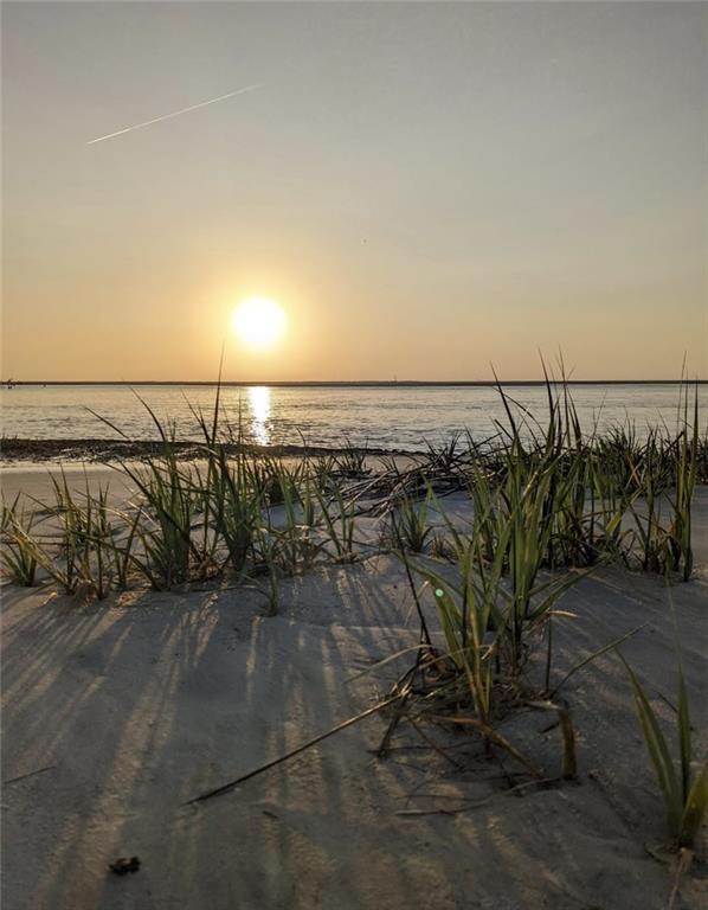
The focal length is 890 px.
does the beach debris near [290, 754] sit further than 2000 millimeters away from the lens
No.
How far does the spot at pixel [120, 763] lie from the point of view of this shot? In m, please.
About 1.335 meters from the camera.
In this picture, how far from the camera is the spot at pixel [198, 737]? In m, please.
1.351 meters from the camera.
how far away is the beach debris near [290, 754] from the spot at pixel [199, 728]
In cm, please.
About 15.0 centimeters, straight-line.
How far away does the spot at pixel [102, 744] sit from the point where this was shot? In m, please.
Approximately 1.348 meters.
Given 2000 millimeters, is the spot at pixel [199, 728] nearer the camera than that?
Yes.
